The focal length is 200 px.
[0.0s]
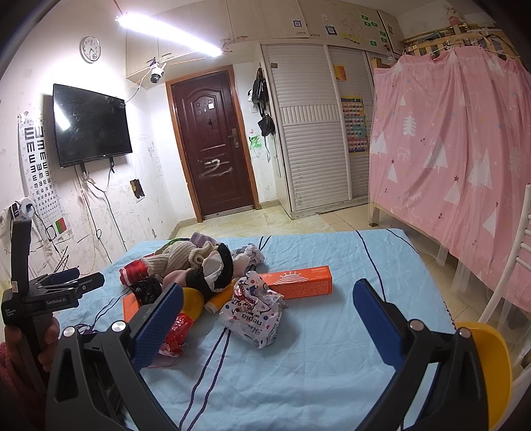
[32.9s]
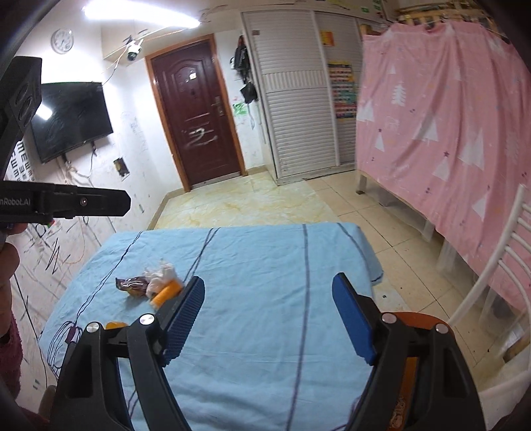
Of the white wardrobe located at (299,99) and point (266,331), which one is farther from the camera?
The white wardrobe located at (299,99).
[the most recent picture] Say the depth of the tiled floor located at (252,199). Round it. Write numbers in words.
Two hundred sixteen centimetres.
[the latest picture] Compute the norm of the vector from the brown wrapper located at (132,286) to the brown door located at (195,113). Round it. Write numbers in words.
Two hundred sixty centimetres.
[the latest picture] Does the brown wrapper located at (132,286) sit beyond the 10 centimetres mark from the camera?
Yes.
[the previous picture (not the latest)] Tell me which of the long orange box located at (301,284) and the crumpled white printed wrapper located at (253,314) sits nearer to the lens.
The crumpled white printed wrapper.
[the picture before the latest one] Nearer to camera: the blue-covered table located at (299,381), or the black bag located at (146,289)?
The blue-covered table.
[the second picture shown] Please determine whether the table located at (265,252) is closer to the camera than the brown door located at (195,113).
Yes.
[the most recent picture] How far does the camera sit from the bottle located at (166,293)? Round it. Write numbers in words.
Twenty-five centimetres.
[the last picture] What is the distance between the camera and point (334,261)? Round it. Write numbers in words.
Twenty-six centimetres.
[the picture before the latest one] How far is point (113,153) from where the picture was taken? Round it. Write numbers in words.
One hundred twenty-one centimetres.
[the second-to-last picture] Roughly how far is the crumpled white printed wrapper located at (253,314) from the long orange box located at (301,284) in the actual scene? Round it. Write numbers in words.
Seven centimetres.
